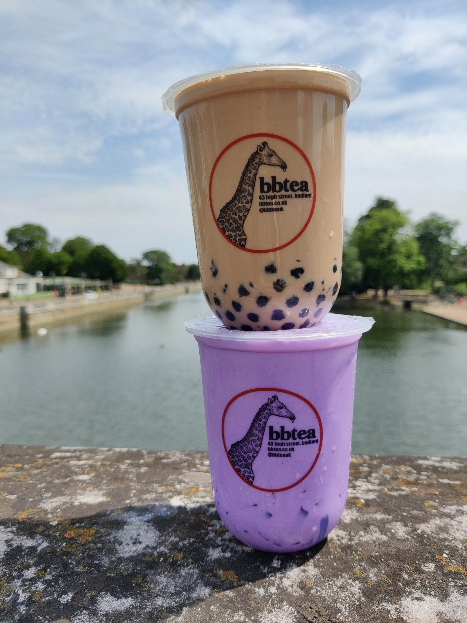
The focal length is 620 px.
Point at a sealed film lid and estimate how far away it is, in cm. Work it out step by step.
Location: (261, 81)
Opposite edges: (166, 91), (358, 76)
Size in the image = sqrt((358 - 166)^2 + (91 - 76)^2) = 193 px
Actual size: about 9.1 cm
Depth = focal length * actual size / size in the image = 620 * 9.1 / 193 = 29.2 cm
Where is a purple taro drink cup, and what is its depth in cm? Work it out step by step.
Location: (280, 426)
Opposite edges: (278, 551), (280, 331)
Size in the image = sqrt((280 - 278)^2 + (551 - 331)^2) = 220 px
Actual size: about 11.4 cm
Depth = focal length * actual size / size in the image = 620 * 11.4 / 220 = 32.1 cm
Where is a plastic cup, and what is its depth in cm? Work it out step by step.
Location: (267, 187)
Opposite edges: (261, 66), (273, 329)
Size in the image = sqrt((273 - 261)^2 + (329 - 66)^2) = 263 px
Actual size: about 12.8 cm
Depth = focal length * actual size / size in the image = 620 * 12.8 / 263 = 30.2 cm
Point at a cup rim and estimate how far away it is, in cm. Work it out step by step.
Location: (263, 67)
Opposite edges: (166, 91), (354, 70)
Size in the image = sqrt((354 - 166)^2 + (91 - 70)^2) = 189 px
Actual size: about 9.1 cm
Depth = focal length * actual size / size in the image = 620 * 9.1 / 189 = 29.9 cm
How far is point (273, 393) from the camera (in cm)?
31.0
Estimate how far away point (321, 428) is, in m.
0.318
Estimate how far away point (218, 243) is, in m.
0.310
